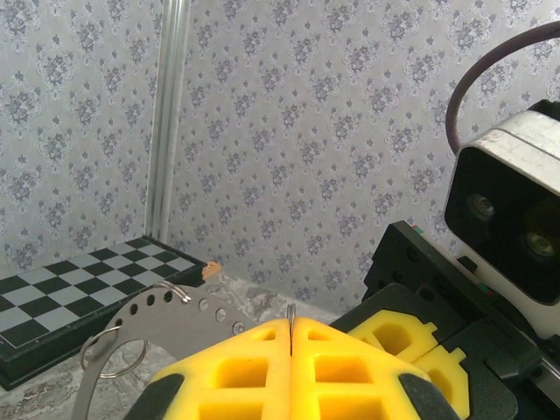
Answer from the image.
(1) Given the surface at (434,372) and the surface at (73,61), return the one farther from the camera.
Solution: the surface at (73,61)
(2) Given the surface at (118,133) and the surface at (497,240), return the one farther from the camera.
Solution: the surface at (118,133)
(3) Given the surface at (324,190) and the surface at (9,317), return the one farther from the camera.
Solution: the surface at (324,190)
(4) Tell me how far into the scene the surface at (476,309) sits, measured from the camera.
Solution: 121mm
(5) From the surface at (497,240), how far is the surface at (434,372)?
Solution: 47mm
